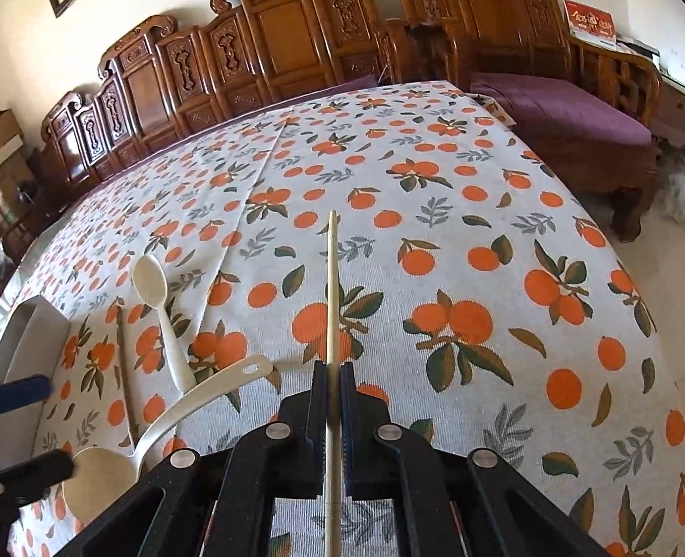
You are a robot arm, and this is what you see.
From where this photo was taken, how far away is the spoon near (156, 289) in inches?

8.7

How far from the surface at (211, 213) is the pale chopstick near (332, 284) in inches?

8.0

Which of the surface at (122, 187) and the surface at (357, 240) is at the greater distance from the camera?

surface at (122, 187)

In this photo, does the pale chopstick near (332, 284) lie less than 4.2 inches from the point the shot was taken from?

No.

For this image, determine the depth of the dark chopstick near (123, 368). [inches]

7.2

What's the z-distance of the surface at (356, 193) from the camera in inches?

10.0

